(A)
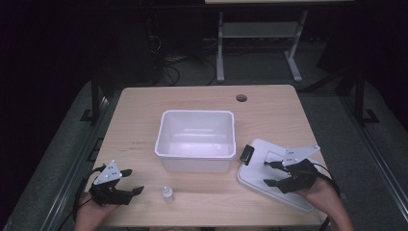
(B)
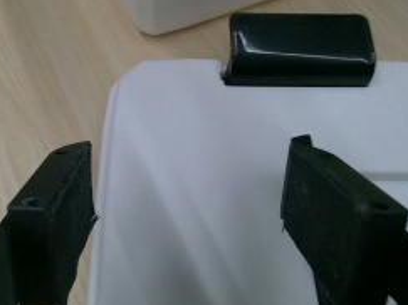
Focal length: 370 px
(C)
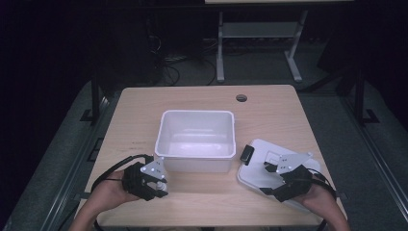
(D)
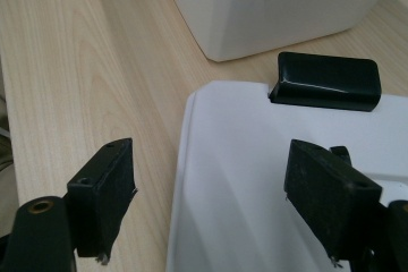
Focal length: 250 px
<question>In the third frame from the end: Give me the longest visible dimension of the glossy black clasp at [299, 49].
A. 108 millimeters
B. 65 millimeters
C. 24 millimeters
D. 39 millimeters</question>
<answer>B</answer>
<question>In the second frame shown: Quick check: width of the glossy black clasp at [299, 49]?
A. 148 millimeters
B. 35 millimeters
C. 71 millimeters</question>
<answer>B</answer>
